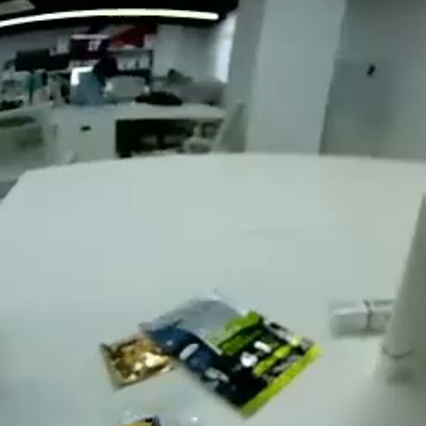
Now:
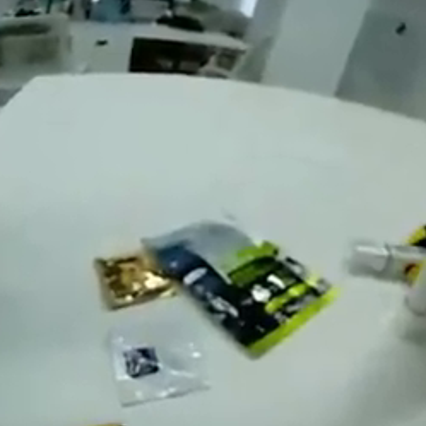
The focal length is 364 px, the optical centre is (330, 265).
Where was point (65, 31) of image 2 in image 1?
[49, 120]
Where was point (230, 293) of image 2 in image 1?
[221, 362]
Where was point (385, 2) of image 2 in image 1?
[351, 47]
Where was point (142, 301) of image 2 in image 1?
[145, 378]
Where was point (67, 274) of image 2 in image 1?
[77, 361]
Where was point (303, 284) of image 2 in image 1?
[287, 346]
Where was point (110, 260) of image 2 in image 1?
[113, 345]
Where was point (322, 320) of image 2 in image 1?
[308, 376]
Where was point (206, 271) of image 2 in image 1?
[198, 345]
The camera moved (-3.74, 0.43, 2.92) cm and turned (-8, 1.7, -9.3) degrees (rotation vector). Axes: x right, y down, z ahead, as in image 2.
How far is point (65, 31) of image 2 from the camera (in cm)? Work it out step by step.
Match in image 1: (49, 120)
Lens distortion: too large to triangulate
Depth ~ 110.7 cm
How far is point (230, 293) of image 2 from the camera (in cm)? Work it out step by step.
Match in image 1: (221, 362)
Lens distortion: too large to triangulate
Depth ~ 30.1 cm
